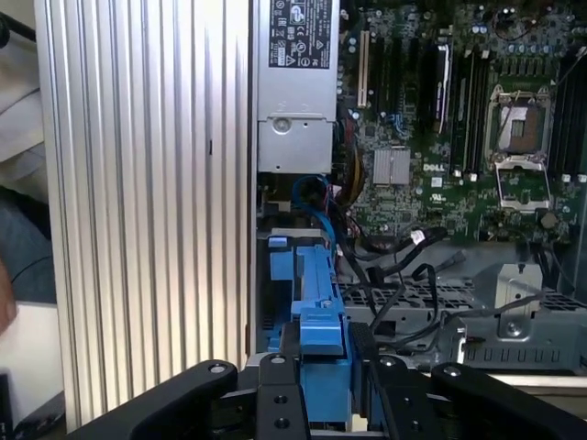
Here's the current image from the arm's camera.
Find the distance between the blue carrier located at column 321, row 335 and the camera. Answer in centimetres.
Depth: 14.5 centimetres.

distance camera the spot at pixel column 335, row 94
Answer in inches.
Depth: 11.9 inches.

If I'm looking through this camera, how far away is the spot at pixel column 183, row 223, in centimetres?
Depth: 49.4 centimetres.

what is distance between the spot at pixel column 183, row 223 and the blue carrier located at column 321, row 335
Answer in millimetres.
Roughly 387 millimetres in a straight line.

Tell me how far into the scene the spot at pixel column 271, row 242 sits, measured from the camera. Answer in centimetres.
The spot at pixel column 271, row 242 sits about 33.0 centimetres away.

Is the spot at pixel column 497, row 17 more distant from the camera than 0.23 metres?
Yes.

